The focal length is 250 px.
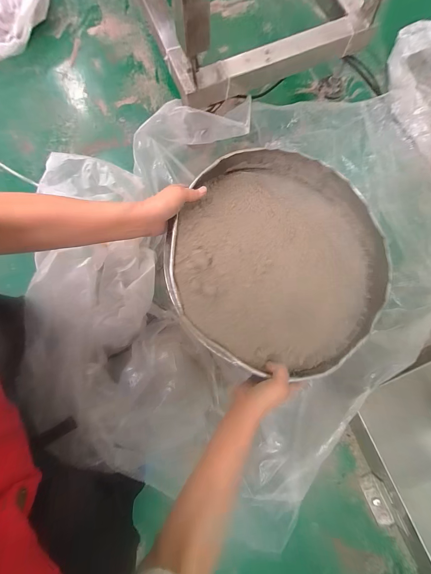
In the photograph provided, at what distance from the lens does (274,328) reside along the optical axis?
413 mm

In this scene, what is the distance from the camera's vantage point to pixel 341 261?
1.619 feet

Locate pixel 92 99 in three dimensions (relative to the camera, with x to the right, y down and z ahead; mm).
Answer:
(-346, -528, 708)

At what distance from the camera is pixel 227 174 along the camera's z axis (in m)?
0.49

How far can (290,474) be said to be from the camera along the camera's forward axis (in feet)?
1.64

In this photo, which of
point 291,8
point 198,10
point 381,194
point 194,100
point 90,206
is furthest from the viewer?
point 291,8

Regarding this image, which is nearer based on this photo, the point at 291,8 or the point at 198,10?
the point at 198,10

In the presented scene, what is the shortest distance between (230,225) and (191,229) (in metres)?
0.07

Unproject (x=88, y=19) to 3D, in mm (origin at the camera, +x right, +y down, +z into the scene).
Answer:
(-384, -808, 761)

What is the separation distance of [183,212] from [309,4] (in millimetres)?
894

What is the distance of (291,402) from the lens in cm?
57.5

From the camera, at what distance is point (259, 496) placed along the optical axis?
0.52 meters

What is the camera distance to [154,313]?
1.935 feet

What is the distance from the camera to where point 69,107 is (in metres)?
0.71

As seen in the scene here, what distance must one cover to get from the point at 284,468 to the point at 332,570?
22.3 cm

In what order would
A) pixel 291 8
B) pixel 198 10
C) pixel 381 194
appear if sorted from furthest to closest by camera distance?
1. pixel 291 8
2. pixel 381 194
3. pixel 198 10

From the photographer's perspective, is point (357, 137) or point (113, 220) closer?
point (113, 220)

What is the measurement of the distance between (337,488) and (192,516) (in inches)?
16.73

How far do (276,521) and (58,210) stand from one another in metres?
0.68

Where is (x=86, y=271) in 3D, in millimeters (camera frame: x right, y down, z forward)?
(-242, -29, 474)

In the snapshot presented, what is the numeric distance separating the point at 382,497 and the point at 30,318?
31.33 inches

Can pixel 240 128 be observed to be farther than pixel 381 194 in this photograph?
No

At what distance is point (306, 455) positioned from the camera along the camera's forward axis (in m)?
0.50
